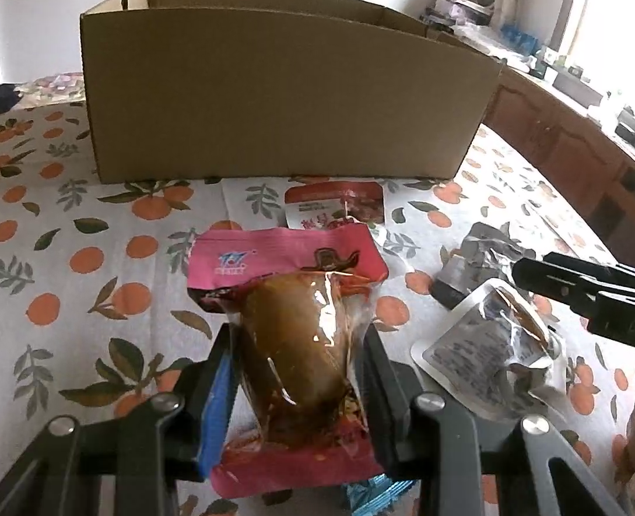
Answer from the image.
Q1. Estimate how far from the lens the crumpled silver packet seen at column 479, row 258 is.
1. 21.8 cm 2. 7.9 cm 3. 13.1 cm 4. 36.2 cm
A1. 1

Q2. Report the point-to-point distance between the white-backed packet seen at column 491, row 351 and the blue wrapper seen at column 374, row 494.
1. 16.6 cm 2. 42.9 cm 3. 26.7 cm 4. 10.3 cm
A2. 4

Q3. In this picture, how far from the camera is the red-and-white packet seen at column 333, row 206?
1. 23.3 cm 2. 50.2 cm
A3. 1

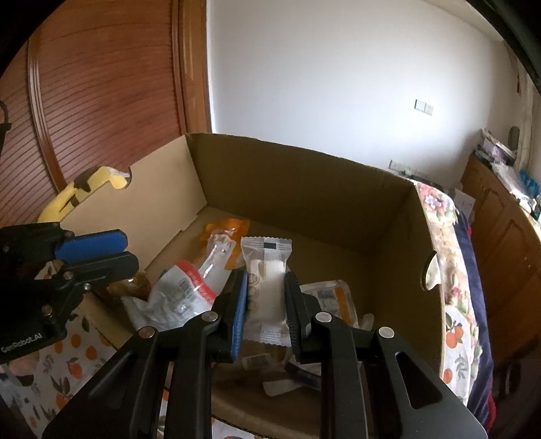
Q4. Estimate how far from the lens the orange pouch seen at column 227, row 230 is.
1. 54.0 cm 2. 108.6 cm 3. 26.9 cm 4. 13.4 cm
A4. 3

Q5. Report the point-to-point distance between the surface at column 177, row 270 and the orange pouch seen at column 227, row 230.
1. 29.2 cm 2. 18.5 cm 3. 11.7 cm
A5. 3

Q6. In this picture, how far from the camera is the surface at column 177, row 270?
1. 15.7 cm 2. 7.9 cm
A6. 1

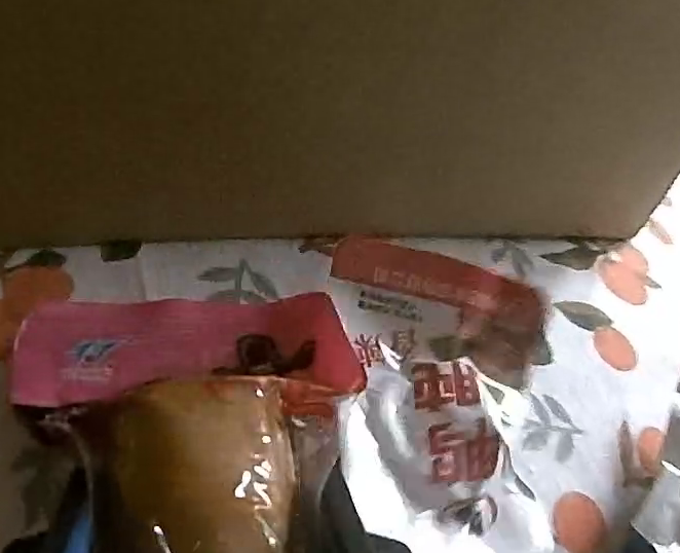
Q7. Estimate how far from the lens the surface at column 261, row 289 is.
1. 18.6 cm 2. 40.4 cm 3. 87.8 cm 4. 190.4 cm
A7. 1

Q8. Report the point-to-point distance between the surface at column 663, row 371 and the pink-edged snack pouch seen at column 192, row 517.
1. 6.8 cm 2. 19.3 cm 3. 32.5 cm 4. 11.5 cm
A8. 2

Q9. In this picture, how far from the camera is the surface at column 285, row 211?
1. 19.2 cm 2. 9.3 cm 3. 39.7 cm
A9. 1

